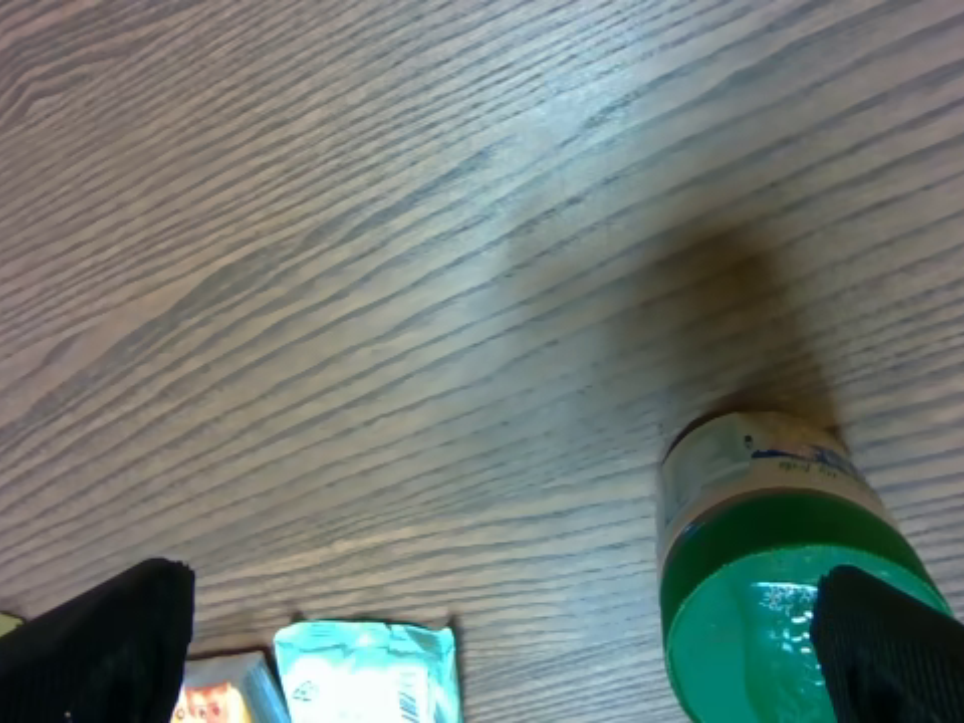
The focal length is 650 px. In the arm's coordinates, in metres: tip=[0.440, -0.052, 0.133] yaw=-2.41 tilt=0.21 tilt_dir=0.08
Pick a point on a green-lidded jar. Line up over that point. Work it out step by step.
Green-lidded jar: pixel (774, 513)
Where the gripper would land: (576, 344)
Offset right in the image ~ 0.050 m
Offset up in the image ~ -0.014 m
Image right, in the arm's axes = (cos(yaw), sin(yaw)) = (cos(-2.41), sin(-2.41)) = (-0.744, -0.668)
Image up, in the arm's axes = (-sin(yaw), cos(yaw)) = (0.668, -0.744)
Move = offset right * image right + offset up * image up = 0.050 * (-0.744, -0.668) + (-0.014) * (0.668, -0.744) = (-0.047, -0.023) m
Goal = tip + move = (0.440, -0.052) + (-0.047, -0.023) = (0.393, -0.075) m
Length of the move = sqrt((-0.047)**2 + (-0.023)**2) = 0.052 m
Lined up before moving (within 0.02 m)? 0.052 >= 0.02, so no
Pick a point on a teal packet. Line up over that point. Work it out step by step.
Teal packet: pixel (366, 671)
Where the gripper would land: (576, 344)
Offset right in the image ~ -0.080 m
Offset up in the image ~ -0.140 m
Image right, in the arm's axes = (cos(yaw), sin(yaw)) = (cos(-2.41), sin(-2.41)) = (-0.744, -0.668)
Image up, in the arm's axes = (-sin(yaw), cos(yaw)) = (0.668, -0.744)
Move = offset right * image right + offset up * image up = -0.080 * (-0.744, -0.668) + (-0.140) * (0.668, -0.744) = (-0.034, 0.158) m
Goal = tip + move = (0.440, -0.052) + (-0.034, 0.158) = (0.406, 0.106) m
Length of the move = sqrt((-0.034)**2 + 0.158**2) = 0.162 m
Lined up before moving (within 0.02 m)? 0.162 >= 0.02, so no
